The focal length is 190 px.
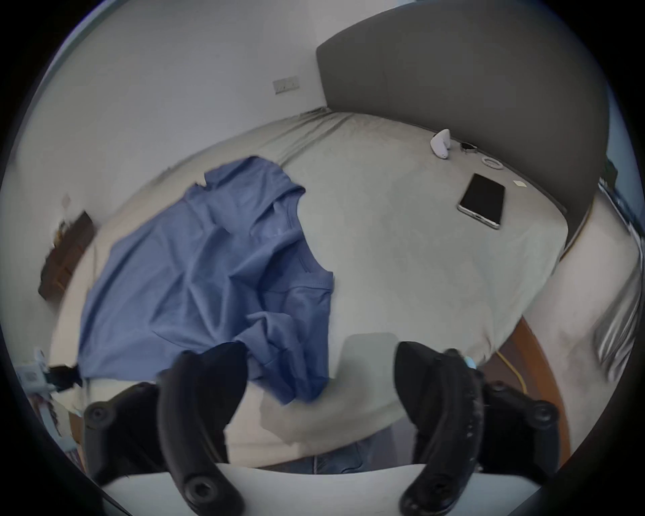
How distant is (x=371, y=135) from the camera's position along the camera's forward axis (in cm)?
45.5

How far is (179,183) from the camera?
0.455 m

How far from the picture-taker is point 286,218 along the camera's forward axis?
0.250 metres

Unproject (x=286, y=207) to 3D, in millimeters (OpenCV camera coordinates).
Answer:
(-53, -73, 266)

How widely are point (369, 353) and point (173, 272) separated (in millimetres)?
261

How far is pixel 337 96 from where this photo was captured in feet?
2.609

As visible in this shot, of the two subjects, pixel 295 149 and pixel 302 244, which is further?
pixel 295 149

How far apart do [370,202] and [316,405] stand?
242mm

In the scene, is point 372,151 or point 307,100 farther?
point 307,100

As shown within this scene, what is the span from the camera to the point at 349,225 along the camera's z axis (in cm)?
22.7

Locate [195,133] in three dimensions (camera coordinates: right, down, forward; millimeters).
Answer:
(-862, -842, 914)

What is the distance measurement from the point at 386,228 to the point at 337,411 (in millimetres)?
193

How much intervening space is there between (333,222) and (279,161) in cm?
26.5

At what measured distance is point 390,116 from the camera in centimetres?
57.3

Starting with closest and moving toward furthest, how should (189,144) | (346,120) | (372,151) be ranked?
(372,151)
(346,120)
(189,144)

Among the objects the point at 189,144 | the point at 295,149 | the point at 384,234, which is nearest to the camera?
the point at 384,234

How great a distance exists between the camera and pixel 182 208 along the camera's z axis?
333 mm

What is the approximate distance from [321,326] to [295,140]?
54.0cm

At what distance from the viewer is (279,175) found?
0.330 metres

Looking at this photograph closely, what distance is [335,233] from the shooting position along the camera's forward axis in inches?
8.74

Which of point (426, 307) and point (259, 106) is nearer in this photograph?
point (426, 307)

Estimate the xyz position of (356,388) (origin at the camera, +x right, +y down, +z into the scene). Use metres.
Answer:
(0.025, 0.095, 0.117)

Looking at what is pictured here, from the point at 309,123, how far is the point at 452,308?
79.3 cm
